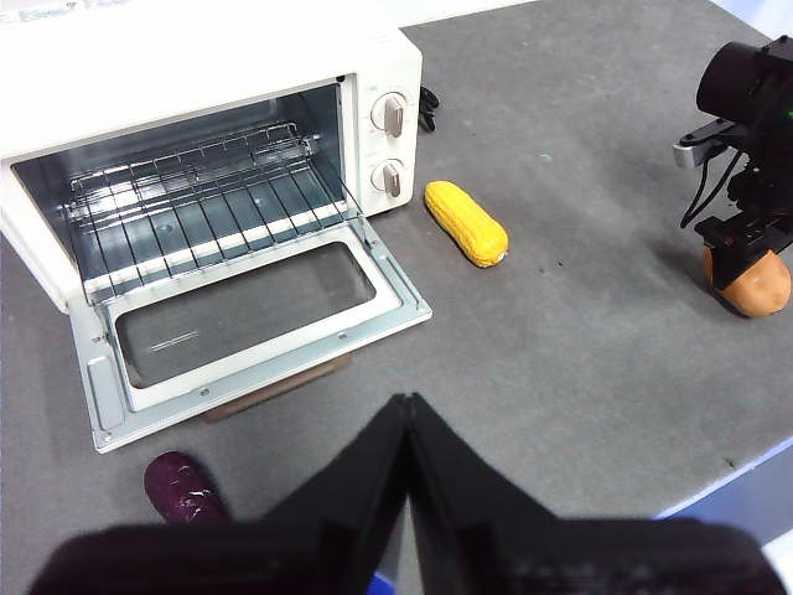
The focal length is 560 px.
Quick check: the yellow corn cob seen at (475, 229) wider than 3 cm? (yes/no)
Yes.
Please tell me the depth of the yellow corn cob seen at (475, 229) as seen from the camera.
58.8 cm.
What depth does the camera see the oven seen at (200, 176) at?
61.8 cm.
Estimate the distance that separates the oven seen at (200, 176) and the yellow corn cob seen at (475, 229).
30.5 cm.
